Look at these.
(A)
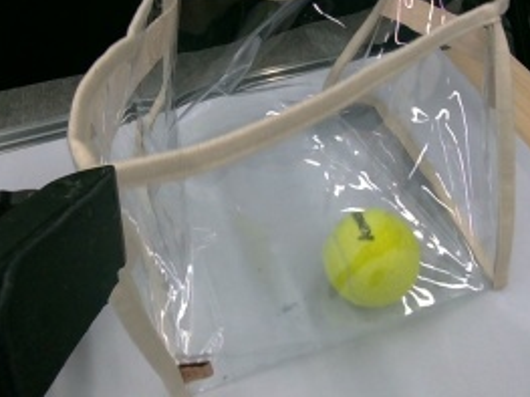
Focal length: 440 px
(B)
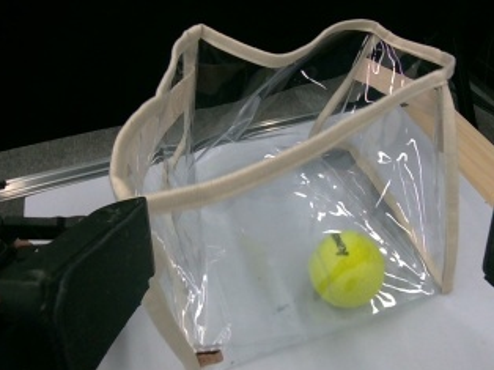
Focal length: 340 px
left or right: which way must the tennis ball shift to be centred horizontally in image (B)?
Left
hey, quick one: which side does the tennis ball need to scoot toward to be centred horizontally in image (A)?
Left
